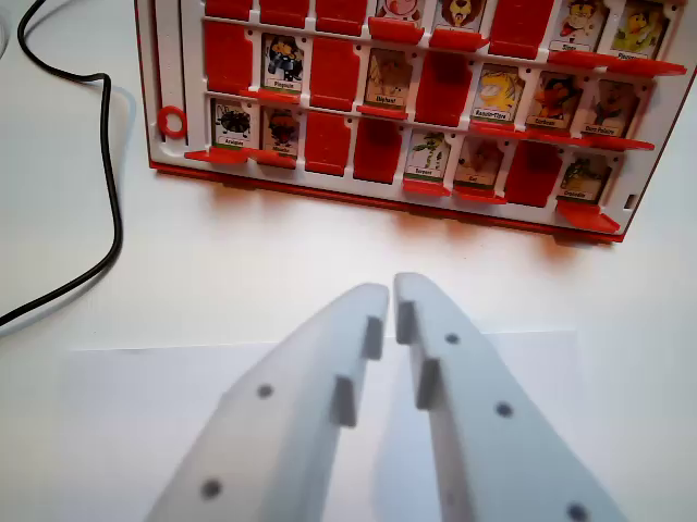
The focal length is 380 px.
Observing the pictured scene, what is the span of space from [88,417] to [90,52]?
277 mm

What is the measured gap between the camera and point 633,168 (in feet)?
0.71

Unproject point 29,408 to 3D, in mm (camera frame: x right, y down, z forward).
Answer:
(-173, 85, 200)

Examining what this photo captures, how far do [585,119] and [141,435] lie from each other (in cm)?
29.6

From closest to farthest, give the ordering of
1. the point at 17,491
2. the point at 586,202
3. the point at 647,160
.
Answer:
the point at 17,491 → the point at 647,160 → the point at 586,202

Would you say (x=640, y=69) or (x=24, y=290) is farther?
(x=24, y=290)

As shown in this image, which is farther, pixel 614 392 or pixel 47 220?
pixel 47 220

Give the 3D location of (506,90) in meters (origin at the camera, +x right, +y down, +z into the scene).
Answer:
(0.088, -0.091, 0.215)

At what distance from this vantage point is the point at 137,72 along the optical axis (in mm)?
294

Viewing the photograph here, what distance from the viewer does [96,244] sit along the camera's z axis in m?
0.24

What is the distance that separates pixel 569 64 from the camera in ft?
0.66

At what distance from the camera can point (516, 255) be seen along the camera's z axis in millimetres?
243

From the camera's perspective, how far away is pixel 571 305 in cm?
23.0

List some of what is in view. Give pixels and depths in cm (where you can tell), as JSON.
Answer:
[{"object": "white tabletop", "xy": [218, 249], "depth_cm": 24.0}, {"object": "red game board", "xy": [381, 201], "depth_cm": 24.9}, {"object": "black cable", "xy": [107, 152]}]

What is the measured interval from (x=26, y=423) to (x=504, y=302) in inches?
10.76

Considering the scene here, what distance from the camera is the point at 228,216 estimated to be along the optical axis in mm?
249

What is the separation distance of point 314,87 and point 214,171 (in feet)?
0.29

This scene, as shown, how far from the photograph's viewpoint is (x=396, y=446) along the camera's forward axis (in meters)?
0.19
